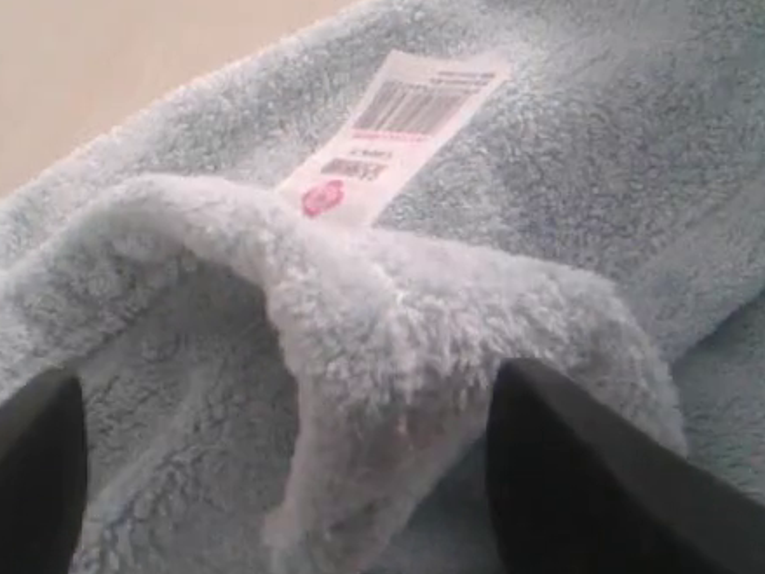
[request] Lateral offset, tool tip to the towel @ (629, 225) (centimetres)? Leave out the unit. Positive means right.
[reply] 7.5
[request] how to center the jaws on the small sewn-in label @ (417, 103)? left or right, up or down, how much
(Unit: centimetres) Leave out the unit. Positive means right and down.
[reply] [3.0, -2.8]
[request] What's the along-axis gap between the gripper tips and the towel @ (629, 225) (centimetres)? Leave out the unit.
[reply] 8.0
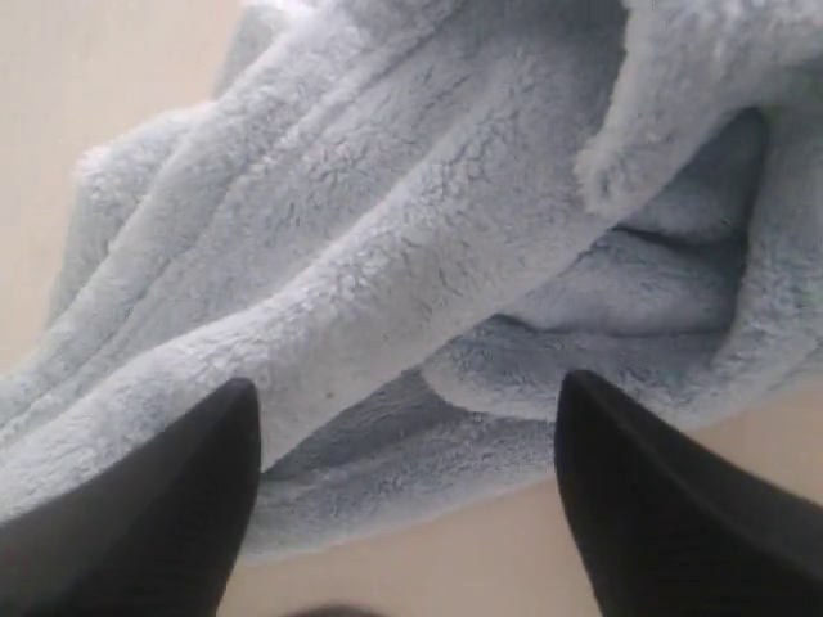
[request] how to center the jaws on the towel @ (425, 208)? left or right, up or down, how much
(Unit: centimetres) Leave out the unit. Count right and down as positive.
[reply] [0.2, -4.1]
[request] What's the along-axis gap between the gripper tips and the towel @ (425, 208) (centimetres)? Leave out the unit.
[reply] 2.2
